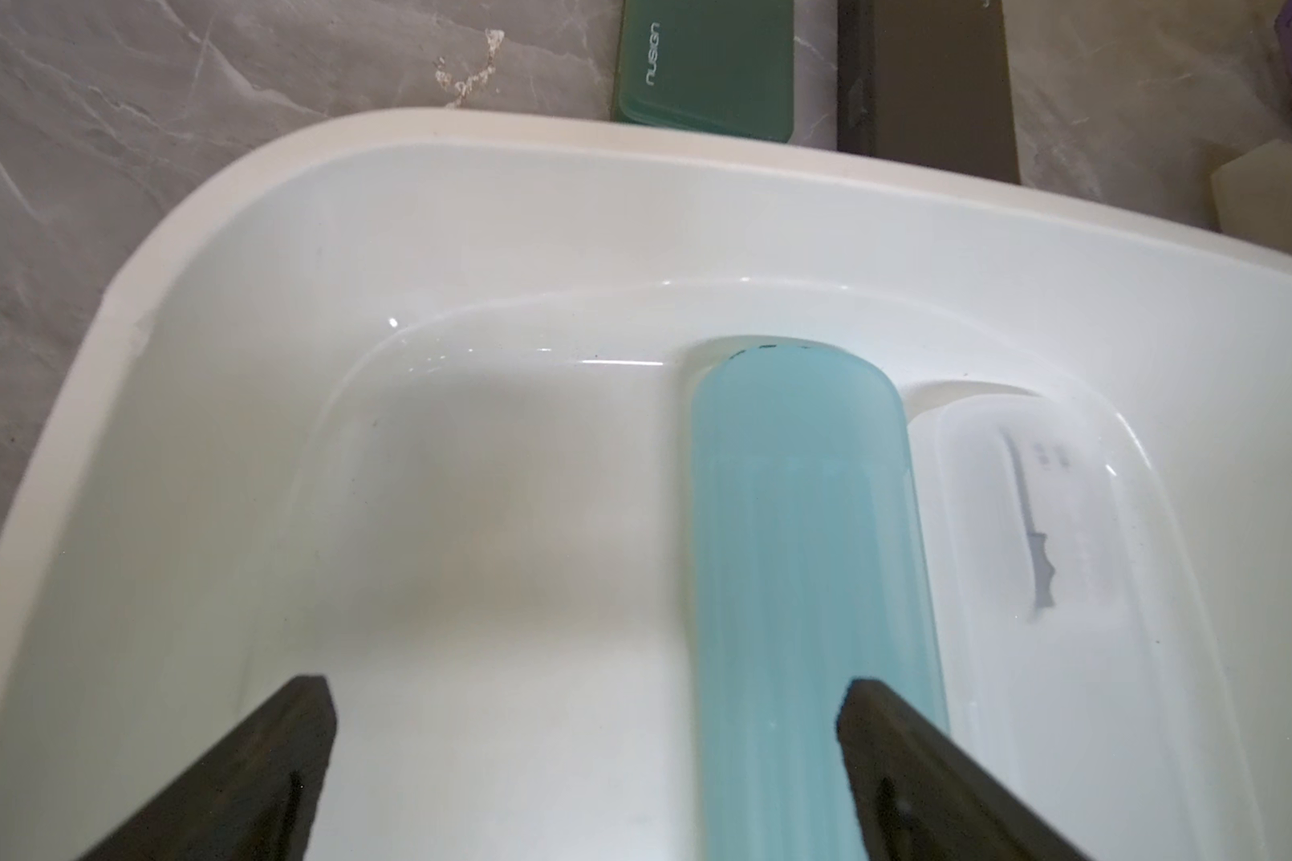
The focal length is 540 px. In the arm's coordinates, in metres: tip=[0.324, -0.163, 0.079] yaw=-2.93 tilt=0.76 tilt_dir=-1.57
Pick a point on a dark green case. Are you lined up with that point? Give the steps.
Dark green case: at (703, 69)
Spot straight below the gripper: (530, 648)
Gap right in the picture ≈ 0.060 m
Gap up in the picture ≈ 0.194 m
Picture right, in the arm's axes = (cos(yaw), sin(yaw)) = (cos(-2.93), sin(-2.93)) = (-0.978, -0.210)
Picture up, in the arm's axes = (-sin(yaw), cos(yaw)) = (0.210, -0.978)
Move = gap right × picture right + gap up × picture up = 0.060 × (-0.978, -0.210) + 0.194 × (0.210, -0.978) = (-0.018, -0.202) m
Target = tip + move = (0.324, -0.163) + (-0.018, -0.202) = (0.306, -0.365) m
Distance to move = √((-0.018)² + (-0.202)²) = 0.203 m
Lined up (within 0.02 m)? 0.203 ≥ 0.02, so no
